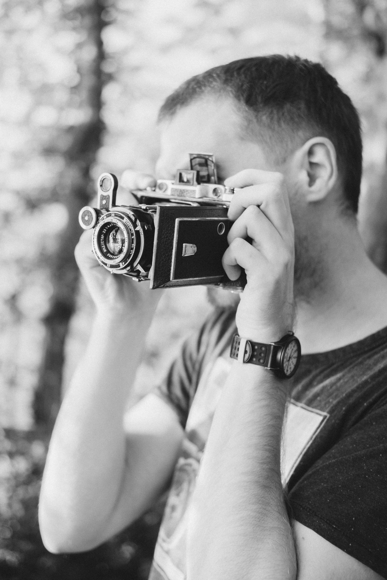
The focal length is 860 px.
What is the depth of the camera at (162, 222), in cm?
78.7
